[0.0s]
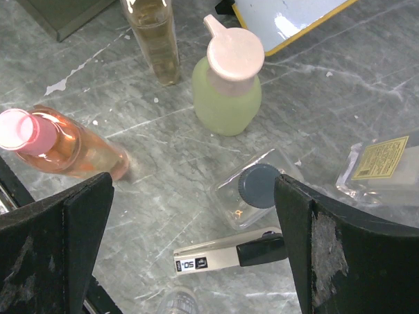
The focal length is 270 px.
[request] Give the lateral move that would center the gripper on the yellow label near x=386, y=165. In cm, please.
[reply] It's 20.0cm to the right.
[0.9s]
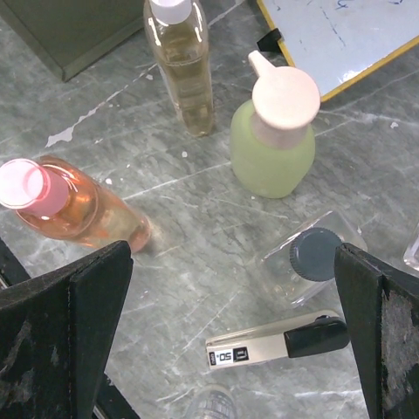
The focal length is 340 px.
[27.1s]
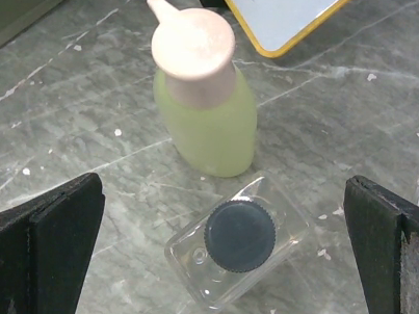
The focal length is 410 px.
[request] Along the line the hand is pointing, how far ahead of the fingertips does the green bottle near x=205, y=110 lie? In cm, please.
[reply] Something like 9.9cm.
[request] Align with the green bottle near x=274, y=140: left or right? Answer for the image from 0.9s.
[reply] Going by the photo, right.
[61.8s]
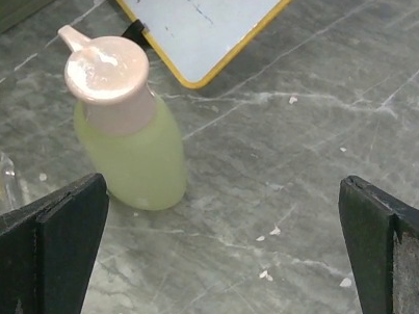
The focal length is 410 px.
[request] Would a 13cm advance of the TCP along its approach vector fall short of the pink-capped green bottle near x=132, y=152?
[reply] no
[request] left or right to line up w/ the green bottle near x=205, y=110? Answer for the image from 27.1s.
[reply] Confirmed: left.
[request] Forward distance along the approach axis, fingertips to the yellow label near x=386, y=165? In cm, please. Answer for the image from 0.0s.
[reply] It's 8.8cm.
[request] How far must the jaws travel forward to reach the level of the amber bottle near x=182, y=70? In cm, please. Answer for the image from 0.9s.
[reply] Roughly 18.9cm.
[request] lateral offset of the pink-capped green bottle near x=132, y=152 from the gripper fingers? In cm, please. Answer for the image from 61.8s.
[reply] It's 6.8cm to the left.
